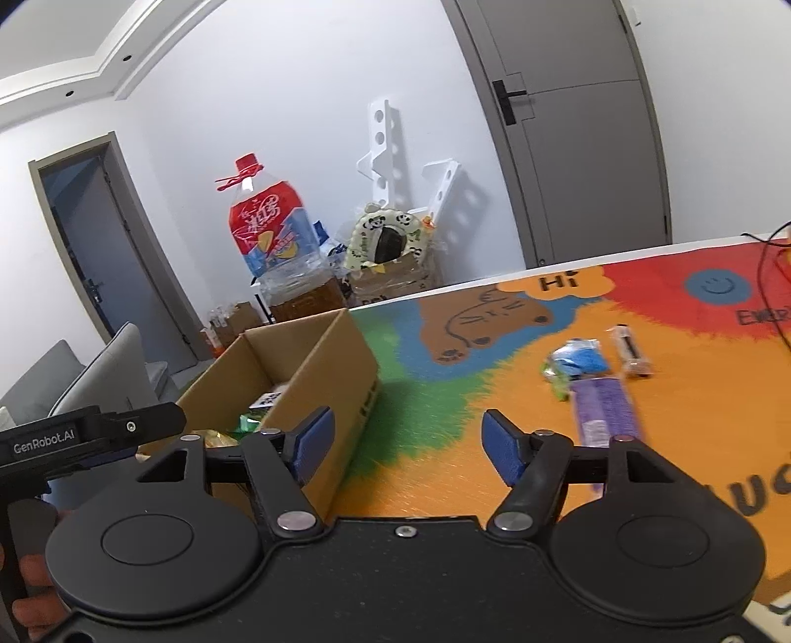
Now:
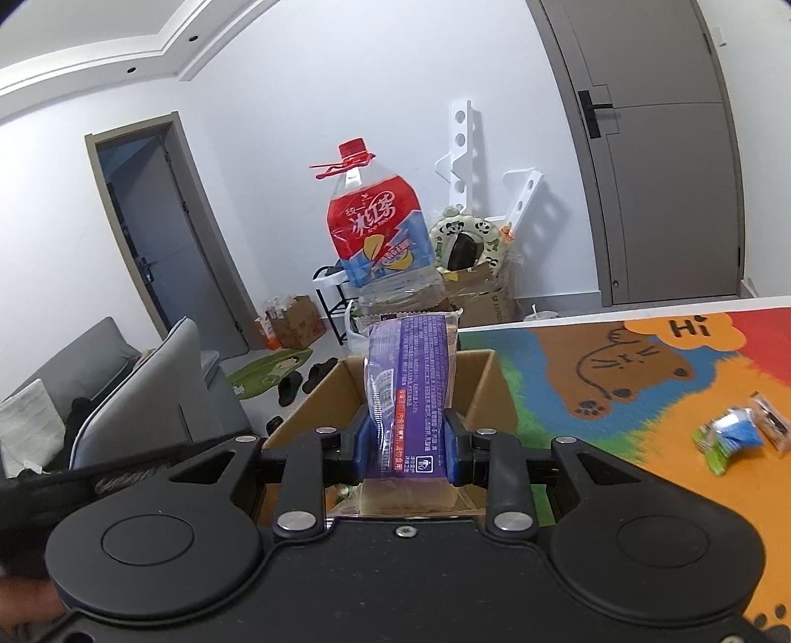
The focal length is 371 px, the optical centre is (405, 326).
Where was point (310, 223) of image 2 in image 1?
hidden
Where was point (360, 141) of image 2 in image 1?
[251, 156]
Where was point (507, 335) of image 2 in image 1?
[394, 307]
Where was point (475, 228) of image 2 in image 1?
[397, 221]
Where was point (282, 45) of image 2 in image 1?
[210, 60]
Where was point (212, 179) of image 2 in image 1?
[150, 196]
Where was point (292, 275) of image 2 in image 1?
[233, 283]
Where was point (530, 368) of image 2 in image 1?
[408, 330]
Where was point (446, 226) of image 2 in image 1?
[369, 222]
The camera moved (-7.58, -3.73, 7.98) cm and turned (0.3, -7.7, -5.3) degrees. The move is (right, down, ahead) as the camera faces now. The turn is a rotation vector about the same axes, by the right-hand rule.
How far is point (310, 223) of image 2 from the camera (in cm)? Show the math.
Same point in image 1: hidden, so can't triangulate
Estimated depth ≈ 229.0 cm
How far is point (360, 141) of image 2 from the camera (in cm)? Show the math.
Same point in image 1: (251, 156)
Lens distortion: too large to triangulate
Estimated depth ≈ 38.3 cm
